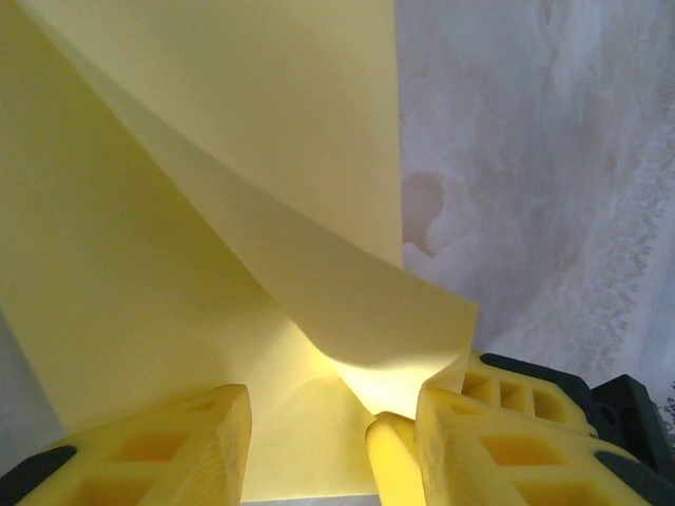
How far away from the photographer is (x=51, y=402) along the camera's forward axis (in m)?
0.073

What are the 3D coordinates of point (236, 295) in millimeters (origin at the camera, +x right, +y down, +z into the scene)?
(-20, 9, 90)

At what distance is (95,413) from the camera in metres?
0.077

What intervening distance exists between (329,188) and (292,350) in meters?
0.042

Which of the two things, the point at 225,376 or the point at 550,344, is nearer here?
the point at 225,376

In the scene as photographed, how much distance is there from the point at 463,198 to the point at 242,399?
0.359 ft

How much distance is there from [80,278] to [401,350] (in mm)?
69

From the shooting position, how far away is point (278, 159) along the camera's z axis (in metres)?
0.093

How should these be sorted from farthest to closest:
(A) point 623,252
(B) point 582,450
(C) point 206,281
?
1. (A) point 623,252
2. (C) point 206,281
3. (B) point 582,450

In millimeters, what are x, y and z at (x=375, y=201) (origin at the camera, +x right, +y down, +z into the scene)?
(13, -16, 120)

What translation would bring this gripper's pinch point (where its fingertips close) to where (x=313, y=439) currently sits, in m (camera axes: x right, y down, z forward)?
(-0.006, 0.017, 0.022)

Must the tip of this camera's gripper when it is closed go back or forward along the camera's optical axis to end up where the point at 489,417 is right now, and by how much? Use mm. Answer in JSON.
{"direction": "back", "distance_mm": 19}

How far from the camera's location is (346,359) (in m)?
0.099

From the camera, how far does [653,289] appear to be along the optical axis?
494mm

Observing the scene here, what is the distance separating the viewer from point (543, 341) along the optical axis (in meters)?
0.257

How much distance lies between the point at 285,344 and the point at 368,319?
0.85 inches

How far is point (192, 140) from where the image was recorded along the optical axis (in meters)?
0.078

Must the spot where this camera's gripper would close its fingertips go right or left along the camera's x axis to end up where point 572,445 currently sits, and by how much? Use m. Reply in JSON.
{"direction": "right", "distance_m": 0.038}

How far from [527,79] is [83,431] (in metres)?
0.187

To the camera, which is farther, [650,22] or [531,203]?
[650,22]

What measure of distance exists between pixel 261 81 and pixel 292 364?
2.62 inches

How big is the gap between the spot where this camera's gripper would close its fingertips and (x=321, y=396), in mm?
21

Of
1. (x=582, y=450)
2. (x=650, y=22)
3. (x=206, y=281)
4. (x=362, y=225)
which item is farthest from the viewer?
(x=650, y=22)

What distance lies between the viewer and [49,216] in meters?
0.066

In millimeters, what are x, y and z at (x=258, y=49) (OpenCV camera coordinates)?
(-15, -42, 84)

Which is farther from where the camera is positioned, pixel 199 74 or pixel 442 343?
pixel 442 343

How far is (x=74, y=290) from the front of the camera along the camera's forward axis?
7.0 centimetres
